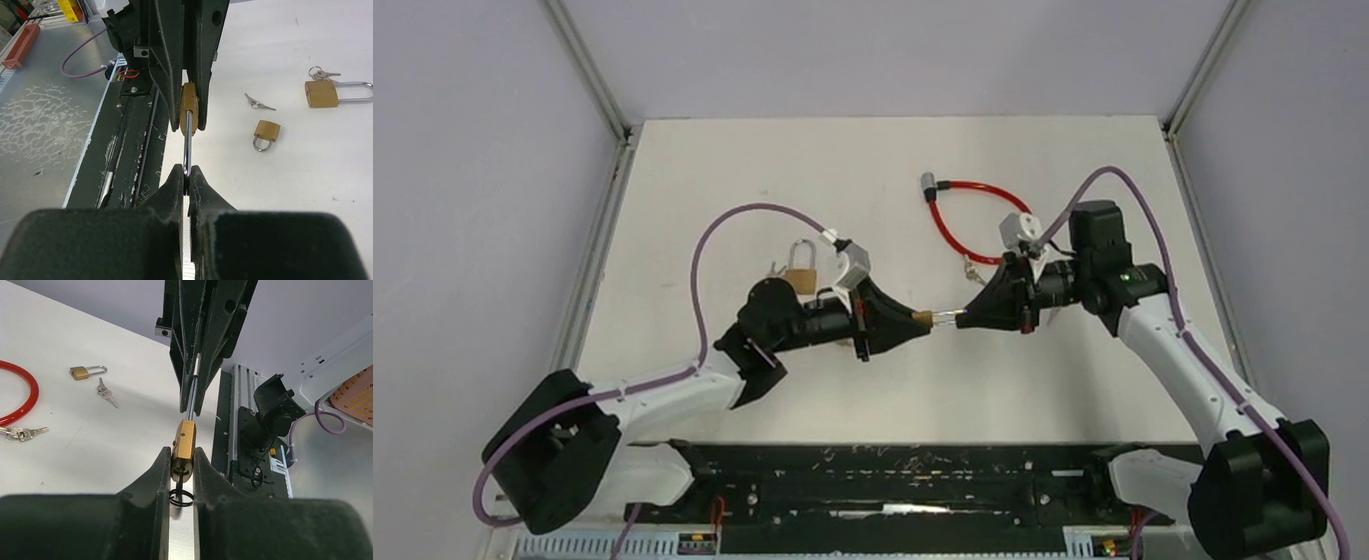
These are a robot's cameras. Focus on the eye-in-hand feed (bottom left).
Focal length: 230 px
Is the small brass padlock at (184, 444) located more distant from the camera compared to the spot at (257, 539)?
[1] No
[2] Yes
[2] Yes

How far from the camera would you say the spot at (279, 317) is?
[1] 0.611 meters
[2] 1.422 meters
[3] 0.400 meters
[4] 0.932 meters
[1] 0.611 meters

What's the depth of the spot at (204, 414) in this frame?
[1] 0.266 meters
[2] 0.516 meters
[2] 0.516 meters

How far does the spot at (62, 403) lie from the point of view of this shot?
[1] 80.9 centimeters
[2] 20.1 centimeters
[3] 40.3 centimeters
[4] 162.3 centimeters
[3] 40.3 centimeters

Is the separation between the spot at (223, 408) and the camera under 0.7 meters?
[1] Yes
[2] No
[1] Yes

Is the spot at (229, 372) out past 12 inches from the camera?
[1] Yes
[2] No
[1] Yes

